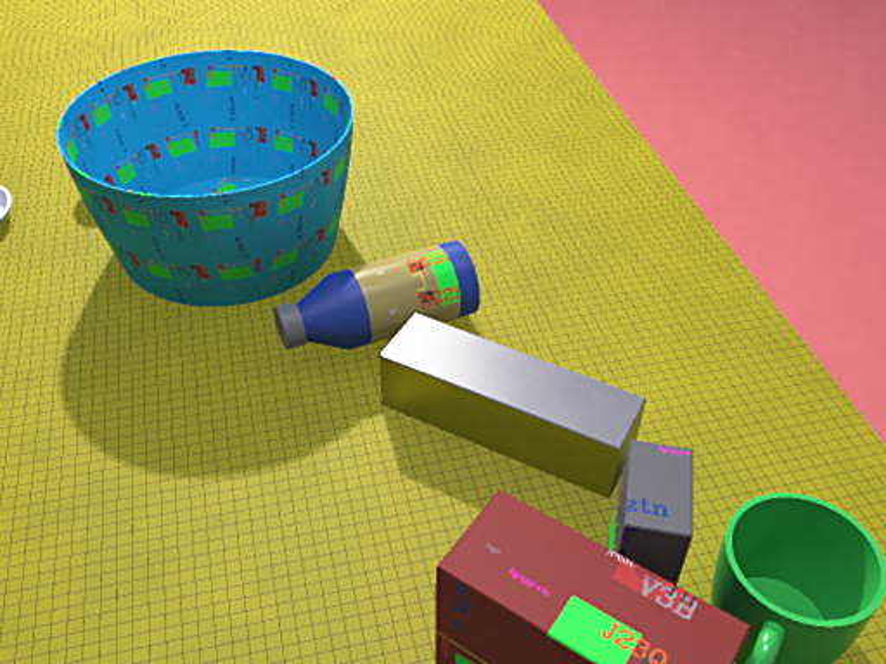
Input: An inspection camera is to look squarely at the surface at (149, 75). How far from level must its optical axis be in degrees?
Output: 5°
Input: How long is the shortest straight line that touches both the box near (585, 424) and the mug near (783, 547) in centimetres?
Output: 7.4 centimeters
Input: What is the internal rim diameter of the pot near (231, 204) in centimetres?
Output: 20.4 centimeters
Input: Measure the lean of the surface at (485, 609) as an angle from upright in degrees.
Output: 0°
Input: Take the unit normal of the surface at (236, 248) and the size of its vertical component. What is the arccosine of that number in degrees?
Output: 80°
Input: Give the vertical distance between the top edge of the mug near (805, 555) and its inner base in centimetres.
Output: 6.4 centimeters
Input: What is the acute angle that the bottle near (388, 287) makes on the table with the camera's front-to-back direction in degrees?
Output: 65°
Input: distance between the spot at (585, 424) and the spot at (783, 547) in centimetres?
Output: 12.3 centimeters
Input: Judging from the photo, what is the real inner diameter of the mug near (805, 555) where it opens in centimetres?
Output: 6.9 centimeters
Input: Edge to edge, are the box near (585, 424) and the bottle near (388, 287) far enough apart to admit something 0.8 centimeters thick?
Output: yes
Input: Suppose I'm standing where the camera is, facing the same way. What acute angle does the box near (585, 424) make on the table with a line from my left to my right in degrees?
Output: 28°
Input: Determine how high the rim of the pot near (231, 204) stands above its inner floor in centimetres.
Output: 10.6 centimeters
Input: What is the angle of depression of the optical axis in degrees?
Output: 43°
